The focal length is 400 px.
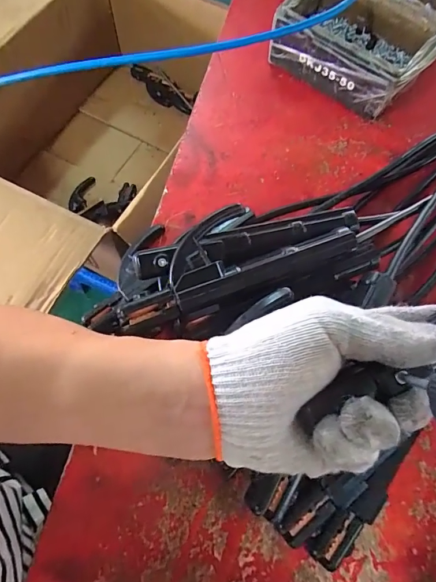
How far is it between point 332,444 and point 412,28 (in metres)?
0.53

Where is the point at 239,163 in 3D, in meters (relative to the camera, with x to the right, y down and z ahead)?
(0.025, -0.152, 0.469)

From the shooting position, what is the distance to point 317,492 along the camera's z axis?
0.988 feet

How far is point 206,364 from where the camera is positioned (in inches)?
8.87

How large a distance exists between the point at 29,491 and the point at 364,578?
357mm

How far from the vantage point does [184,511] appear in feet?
1.12

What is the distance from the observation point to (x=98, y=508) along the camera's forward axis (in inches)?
13.20

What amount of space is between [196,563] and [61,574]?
10.3 cm

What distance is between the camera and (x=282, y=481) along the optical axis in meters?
0.28

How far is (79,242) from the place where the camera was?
1.664 feet

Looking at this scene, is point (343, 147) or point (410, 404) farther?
point (343, 147)

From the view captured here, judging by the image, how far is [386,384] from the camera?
0.736 feet

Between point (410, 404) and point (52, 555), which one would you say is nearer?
point (410, 404)

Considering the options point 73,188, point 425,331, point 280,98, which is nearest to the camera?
point 425,331

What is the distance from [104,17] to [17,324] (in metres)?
0.73

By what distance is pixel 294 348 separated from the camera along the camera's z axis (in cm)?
20.8

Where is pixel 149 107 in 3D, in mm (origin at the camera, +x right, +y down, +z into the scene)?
(-153, -410, 873)

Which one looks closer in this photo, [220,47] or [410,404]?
[410,404]

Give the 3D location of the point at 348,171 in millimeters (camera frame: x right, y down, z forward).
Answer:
(156, -143, 474)

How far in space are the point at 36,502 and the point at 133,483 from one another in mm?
199

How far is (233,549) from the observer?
13.08 inches

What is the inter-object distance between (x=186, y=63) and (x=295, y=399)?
0.83 meters

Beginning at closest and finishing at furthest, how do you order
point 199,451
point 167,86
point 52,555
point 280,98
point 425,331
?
point 425,331 → point 199,451 → point 52,555 → point 280,98 → point 167,86
